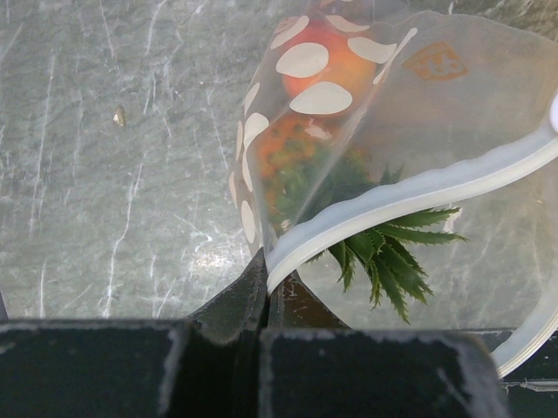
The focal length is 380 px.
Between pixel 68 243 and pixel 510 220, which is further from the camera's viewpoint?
pixel 68 243

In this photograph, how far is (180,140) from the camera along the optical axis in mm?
376

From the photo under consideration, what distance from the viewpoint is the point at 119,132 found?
381mm

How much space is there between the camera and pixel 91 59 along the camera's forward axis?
0.37 metres

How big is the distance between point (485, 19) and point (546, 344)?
1.083ft

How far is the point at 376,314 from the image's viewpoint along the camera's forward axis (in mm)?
396

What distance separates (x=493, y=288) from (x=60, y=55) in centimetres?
48.8

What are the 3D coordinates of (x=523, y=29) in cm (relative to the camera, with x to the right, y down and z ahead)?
(21.2, -15.6, 31.6)

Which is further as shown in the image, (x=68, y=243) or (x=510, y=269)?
(x=68, y=243)

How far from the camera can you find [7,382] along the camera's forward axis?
0.03m

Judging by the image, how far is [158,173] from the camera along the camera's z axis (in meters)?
0.39

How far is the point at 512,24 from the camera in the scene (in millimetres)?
317

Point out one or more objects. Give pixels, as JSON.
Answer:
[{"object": "whitish zipper", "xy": [419, 187]}]

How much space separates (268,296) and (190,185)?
30.6cm

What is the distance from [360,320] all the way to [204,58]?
308 mm

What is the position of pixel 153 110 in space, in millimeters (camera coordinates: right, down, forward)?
(-123, -97, 371)

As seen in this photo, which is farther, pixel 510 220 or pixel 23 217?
pixel 23 217

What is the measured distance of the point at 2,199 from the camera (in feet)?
1.36
